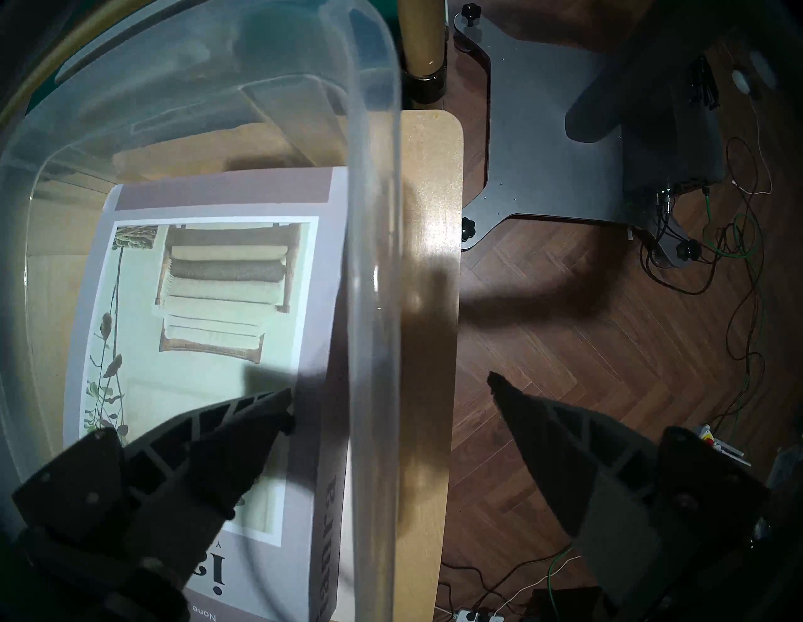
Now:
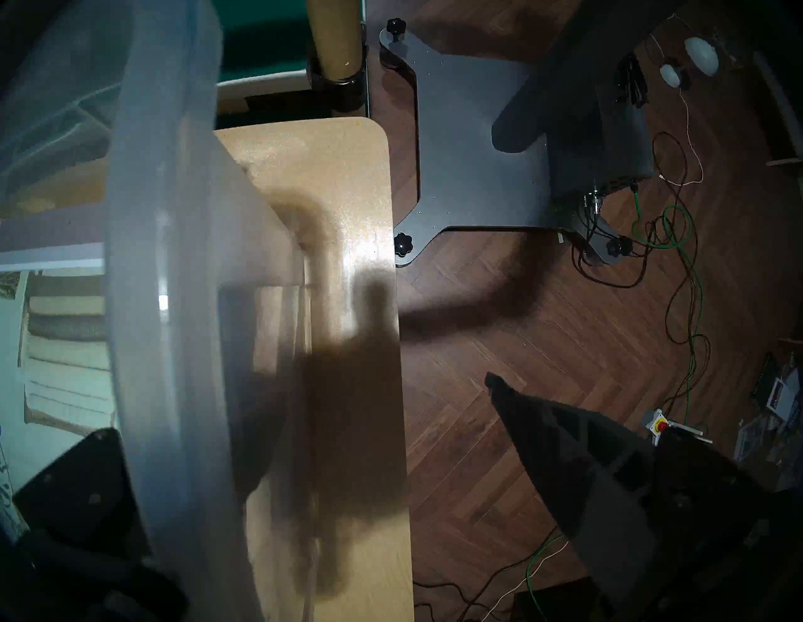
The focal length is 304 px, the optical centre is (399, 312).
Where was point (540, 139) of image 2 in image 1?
[615, 131]
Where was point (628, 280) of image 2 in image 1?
[695, 286]
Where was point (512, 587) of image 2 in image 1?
[532, 581]
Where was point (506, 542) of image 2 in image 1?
[534, 536]
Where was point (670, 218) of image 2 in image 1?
[740, 227]
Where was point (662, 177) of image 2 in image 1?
[734, 183]
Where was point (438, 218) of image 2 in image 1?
[503, 204]
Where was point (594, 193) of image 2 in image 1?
[666, 192]
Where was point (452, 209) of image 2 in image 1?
[519, 196]
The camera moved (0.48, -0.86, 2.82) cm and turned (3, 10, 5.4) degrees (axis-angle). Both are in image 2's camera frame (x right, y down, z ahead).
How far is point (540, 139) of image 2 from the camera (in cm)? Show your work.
Same point in image 1: (615, 131)
Lens distortion: too large to triangulate
Depth by eye ≈ 92.2 cm
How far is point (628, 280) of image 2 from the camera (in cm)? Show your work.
Same point in image 1: (695, 286)
Lens distortion: too large to triangulate
Depth by eye ≈ 107.0 cm
